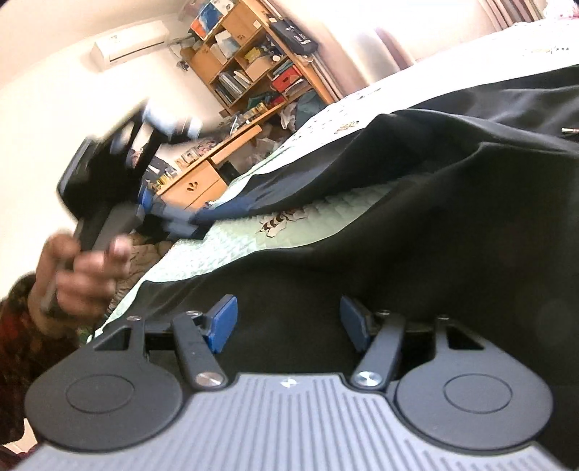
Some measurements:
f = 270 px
What depth does the camera see the spot at 236,104 at? 8.0ft.
The spot at 333,46 is how far from the spot at 182,37? 5.4ft.
Depth to the spot at 333,46, please. 6.1ft.
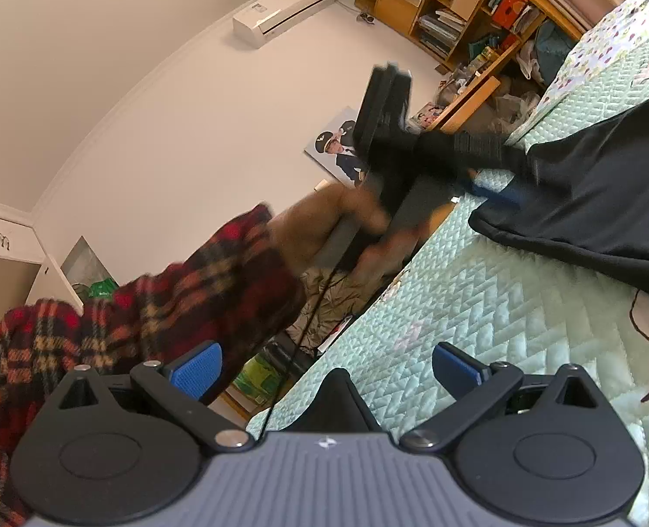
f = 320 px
What depth does the camera see the spot at 245,36 at? 5.9ft.
The spot at 414,420 is how far from the spot at 427,120? 6.7ft.
Depth to the spot at 427,120, please. 6.1ft.
